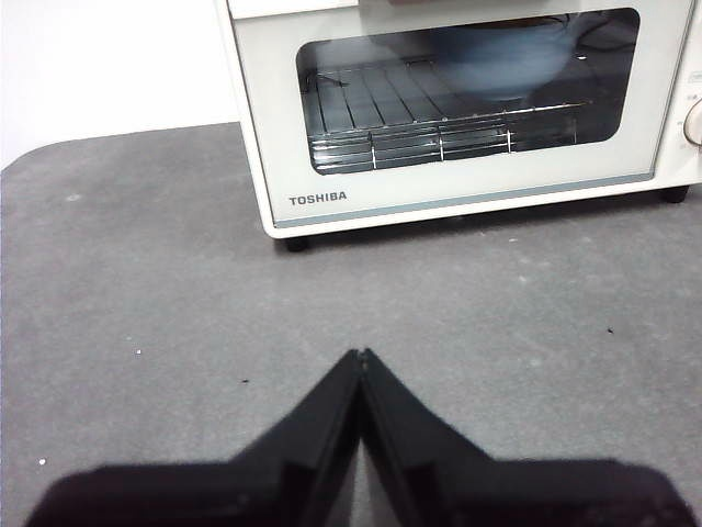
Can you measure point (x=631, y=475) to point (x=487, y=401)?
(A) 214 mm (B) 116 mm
(A)

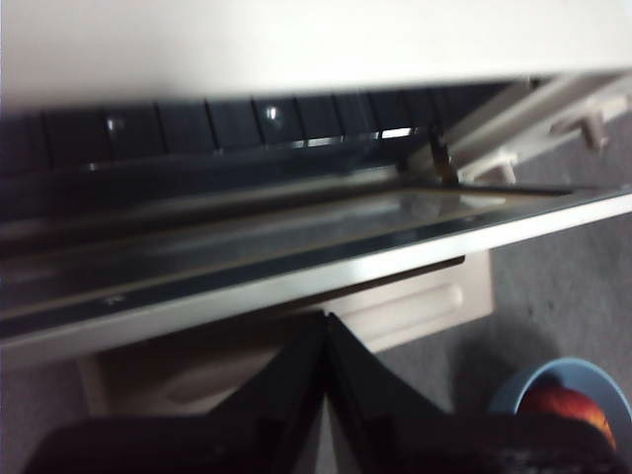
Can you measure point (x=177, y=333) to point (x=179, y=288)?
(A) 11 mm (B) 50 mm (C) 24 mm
(B)

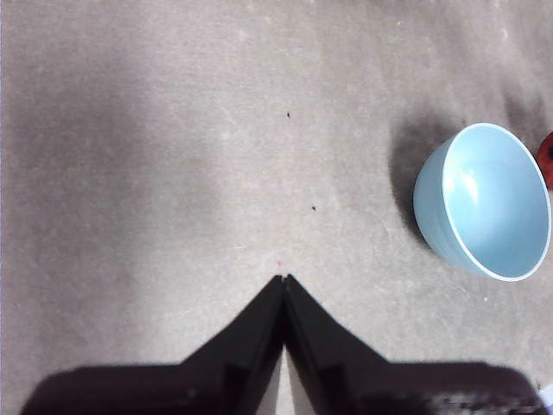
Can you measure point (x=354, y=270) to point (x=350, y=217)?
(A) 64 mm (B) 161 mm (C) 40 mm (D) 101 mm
(C)

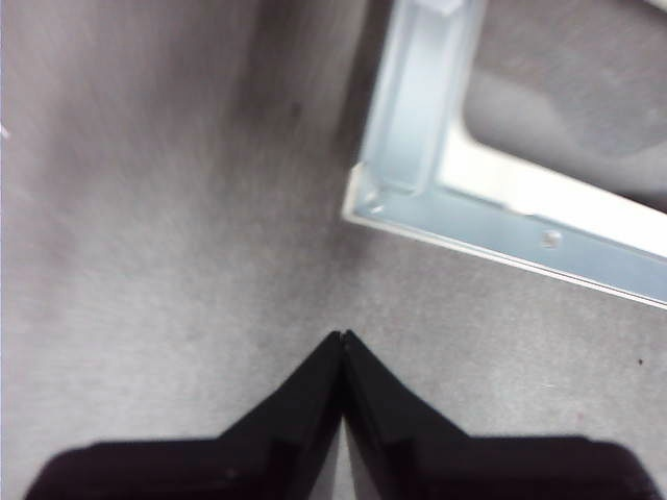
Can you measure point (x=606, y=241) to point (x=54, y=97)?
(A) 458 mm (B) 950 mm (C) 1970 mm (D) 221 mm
(D)

